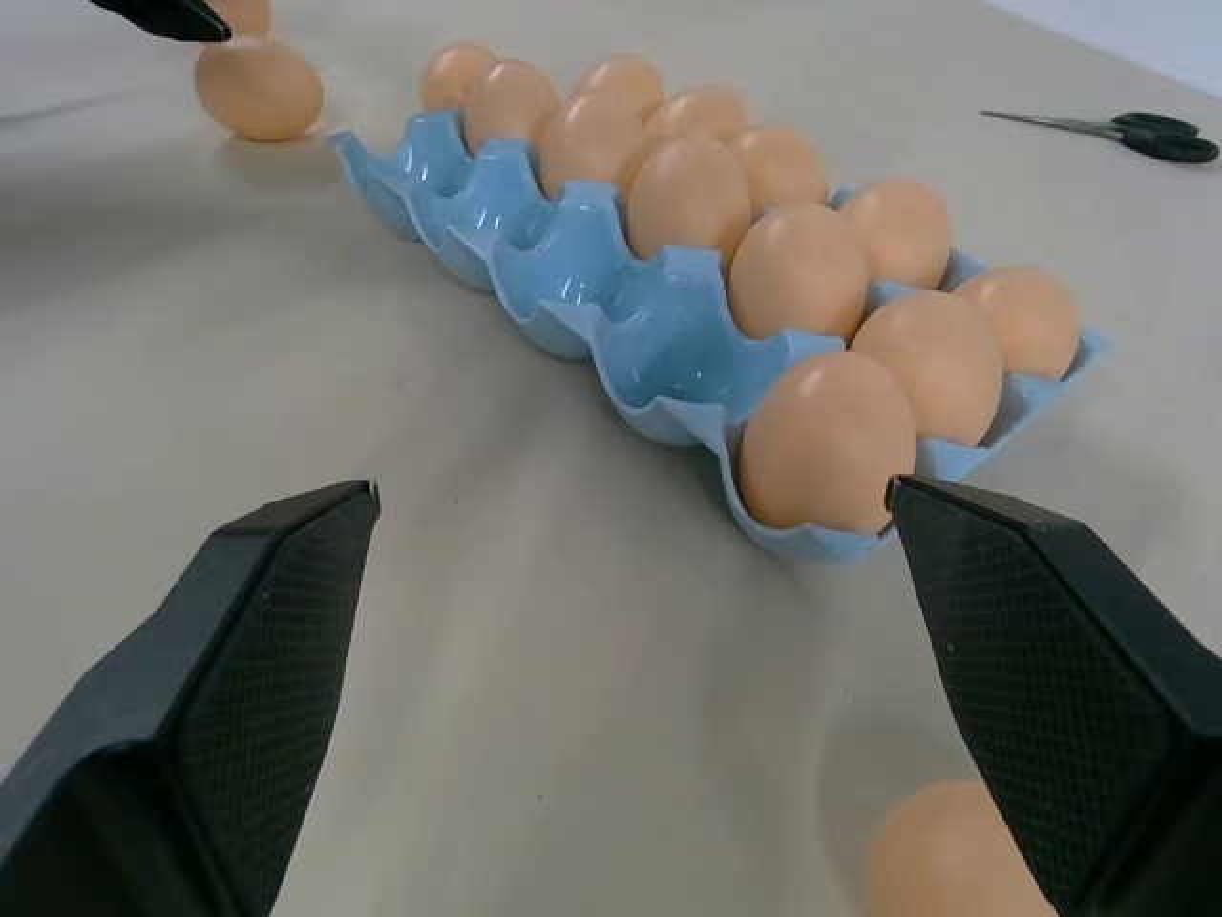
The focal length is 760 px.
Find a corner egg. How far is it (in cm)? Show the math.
Position in the image: (829, 434)
Edges: (823, 525), (834, 352)
Size in pixels = √((834 − 823)² + (525 − 352)²) = 173 px
Actual size ≈ 4.0 cm
Depth = focal length × actual size / size in pixels = 760 × 4.0 / 173 = 17.6 cm
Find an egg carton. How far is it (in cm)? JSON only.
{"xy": [680, 373], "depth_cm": 22.4}
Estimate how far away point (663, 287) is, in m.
0.221
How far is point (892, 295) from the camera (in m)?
0.228
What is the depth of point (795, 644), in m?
0.182
